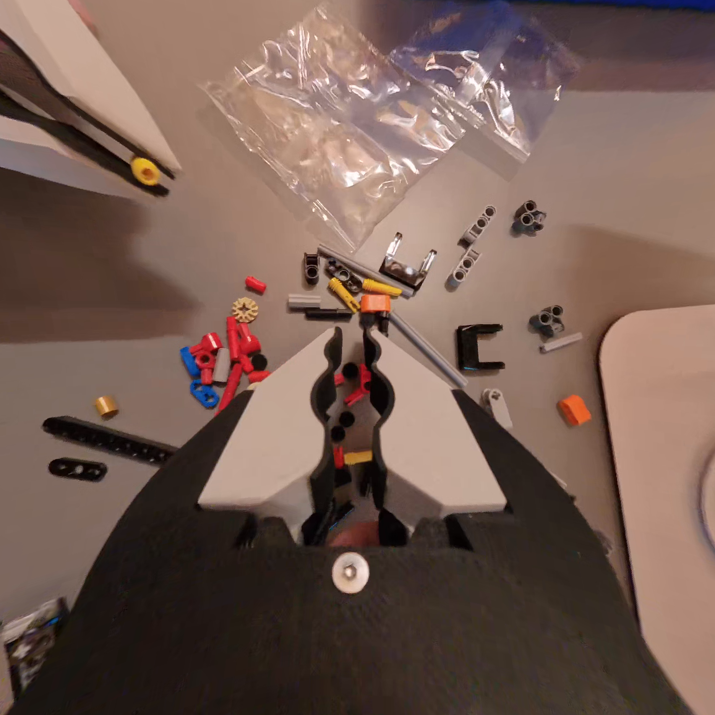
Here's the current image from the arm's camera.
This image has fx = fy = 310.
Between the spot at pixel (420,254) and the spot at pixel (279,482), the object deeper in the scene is the spot at pixel (420,254).
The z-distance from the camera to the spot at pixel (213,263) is 16.0 centimeters.
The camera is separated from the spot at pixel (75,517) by 14.3 centimeters.
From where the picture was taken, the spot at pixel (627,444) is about 17.0 centimeters away.
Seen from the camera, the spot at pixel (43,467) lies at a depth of 14.3 centimeters.
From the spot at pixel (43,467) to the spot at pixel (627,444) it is 29.7 centimeters.
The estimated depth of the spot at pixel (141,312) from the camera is 15.4 centimeters.
